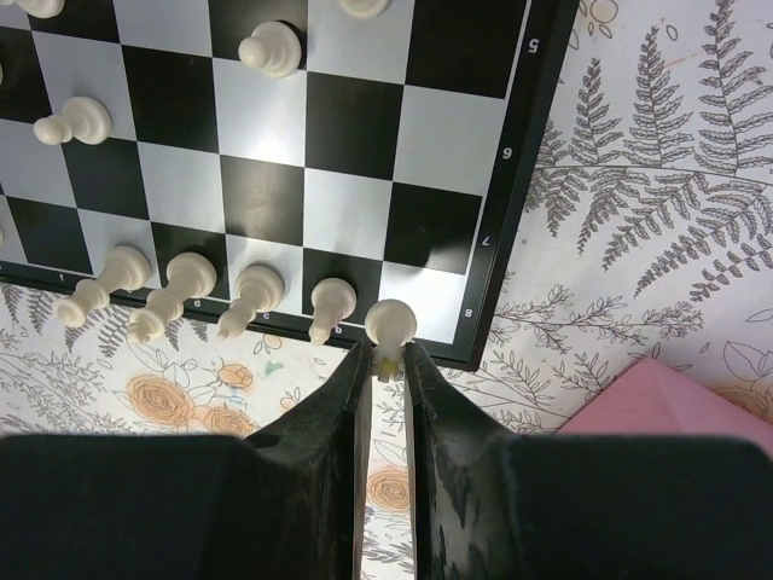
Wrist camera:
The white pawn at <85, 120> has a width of 0.6 in.
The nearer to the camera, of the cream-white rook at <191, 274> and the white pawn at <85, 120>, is the white pawn.
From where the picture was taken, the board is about 6.4 in away.
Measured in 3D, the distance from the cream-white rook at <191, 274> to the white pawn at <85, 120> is 2.5 in.
